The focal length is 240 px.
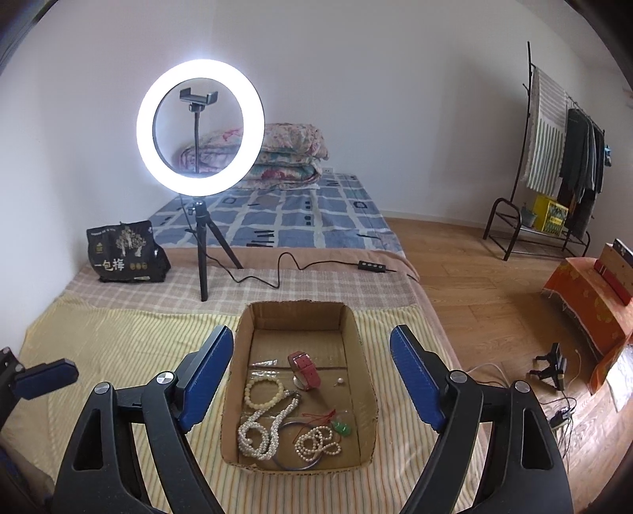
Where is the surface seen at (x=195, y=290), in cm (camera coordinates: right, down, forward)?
(-25.7, 5.9, 49.4)

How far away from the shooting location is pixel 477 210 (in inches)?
65.38

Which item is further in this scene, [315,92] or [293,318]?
[315,92]

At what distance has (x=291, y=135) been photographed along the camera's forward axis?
99.9 cm

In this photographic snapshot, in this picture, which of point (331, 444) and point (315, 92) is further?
point (315, 92)

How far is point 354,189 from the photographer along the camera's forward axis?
48.57 inches

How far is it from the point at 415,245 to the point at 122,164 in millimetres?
1556

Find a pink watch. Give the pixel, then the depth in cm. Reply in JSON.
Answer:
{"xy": [305, 370], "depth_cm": 29.0}

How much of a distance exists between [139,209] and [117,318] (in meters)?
0.625

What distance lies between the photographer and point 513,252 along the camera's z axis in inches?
55.46

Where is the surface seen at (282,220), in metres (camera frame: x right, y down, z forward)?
(-0.102, -0.152, 0.856)

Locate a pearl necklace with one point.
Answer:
(261, 431)

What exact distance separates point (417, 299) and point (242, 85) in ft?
1.727

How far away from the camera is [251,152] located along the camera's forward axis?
0.362 metres

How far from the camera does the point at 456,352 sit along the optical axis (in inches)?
29.08

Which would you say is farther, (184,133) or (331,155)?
(331,155)

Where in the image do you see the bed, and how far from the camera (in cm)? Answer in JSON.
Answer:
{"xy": [119, 336], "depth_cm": 35.0}

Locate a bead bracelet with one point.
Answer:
(263, 394)

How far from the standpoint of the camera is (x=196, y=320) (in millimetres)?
413

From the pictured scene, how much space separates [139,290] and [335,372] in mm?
476

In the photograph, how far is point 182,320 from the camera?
411 millimetres
